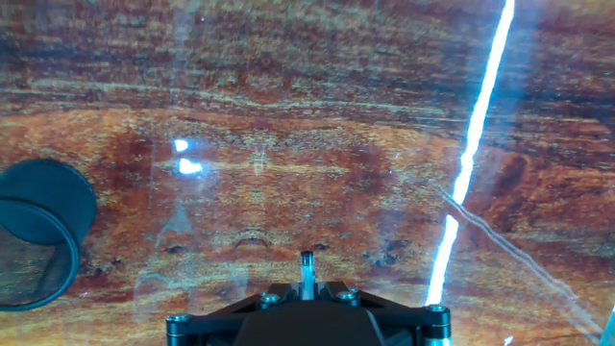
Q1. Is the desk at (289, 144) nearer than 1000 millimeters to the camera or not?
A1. Yes.

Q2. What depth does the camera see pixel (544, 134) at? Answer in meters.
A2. It's 0.491 meters away.

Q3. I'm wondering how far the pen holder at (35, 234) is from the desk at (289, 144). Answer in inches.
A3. Just about 9.8 inches.

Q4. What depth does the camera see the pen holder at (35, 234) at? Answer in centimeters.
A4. The pen holder at (35, 234) sits about 39.9 centimeters away.

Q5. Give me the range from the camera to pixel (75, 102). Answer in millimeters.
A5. It's 371 millimeters away.

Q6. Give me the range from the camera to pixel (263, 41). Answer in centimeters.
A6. The camera is 38.7 centimeters from pixel (263, 41).

